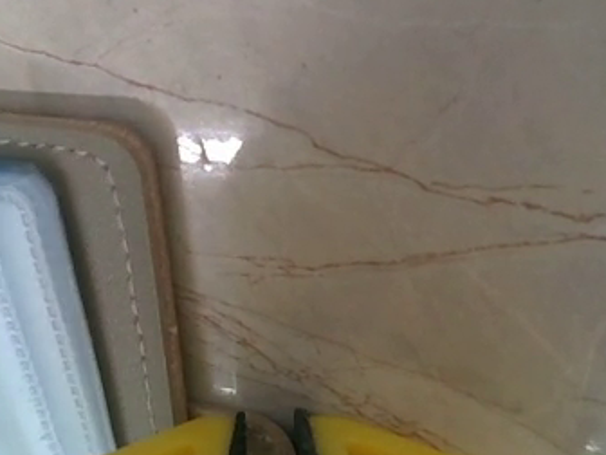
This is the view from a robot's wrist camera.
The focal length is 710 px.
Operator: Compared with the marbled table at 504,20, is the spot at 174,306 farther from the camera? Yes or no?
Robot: yes
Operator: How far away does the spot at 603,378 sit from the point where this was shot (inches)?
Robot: 3.0in
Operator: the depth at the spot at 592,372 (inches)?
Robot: 3.0in
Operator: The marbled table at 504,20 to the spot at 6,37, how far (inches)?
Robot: 2.0in
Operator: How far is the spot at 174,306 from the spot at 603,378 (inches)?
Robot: 1.9in
